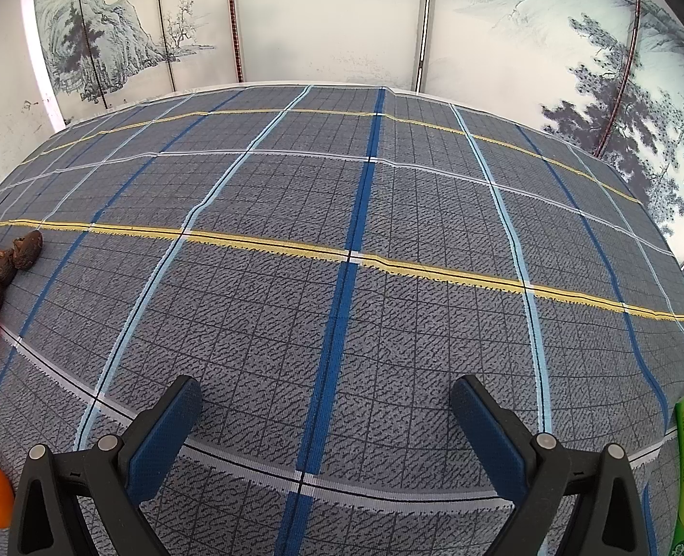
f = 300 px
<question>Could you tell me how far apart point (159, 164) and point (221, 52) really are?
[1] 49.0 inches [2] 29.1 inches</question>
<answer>[2] 29.1 inches</answer>
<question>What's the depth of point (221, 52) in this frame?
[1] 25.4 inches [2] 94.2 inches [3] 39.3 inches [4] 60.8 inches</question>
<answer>[1] 25.4 inches</answer>
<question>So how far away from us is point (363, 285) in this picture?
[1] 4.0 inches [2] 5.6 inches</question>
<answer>[2] 5.6 inches</answer>
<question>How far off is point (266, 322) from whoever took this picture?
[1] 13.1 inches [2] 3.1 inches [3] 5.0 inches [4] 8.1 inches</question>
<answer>[3] 5.0 inches</answer>
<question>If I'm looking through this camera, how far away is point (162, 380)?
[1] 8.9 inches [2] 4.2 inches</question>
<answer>[2] 4.2 inches</answer>
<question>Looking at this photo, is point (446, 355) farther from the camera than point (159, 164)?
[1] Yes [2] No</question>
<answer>[2] No</answer>
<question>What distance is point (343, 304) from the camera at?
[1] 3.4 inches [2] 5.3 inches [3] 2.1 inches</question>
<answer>[2] 5.3 inches</answer>
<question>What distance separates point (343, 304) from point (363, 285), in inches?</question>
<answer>0.6 inches.</answer>
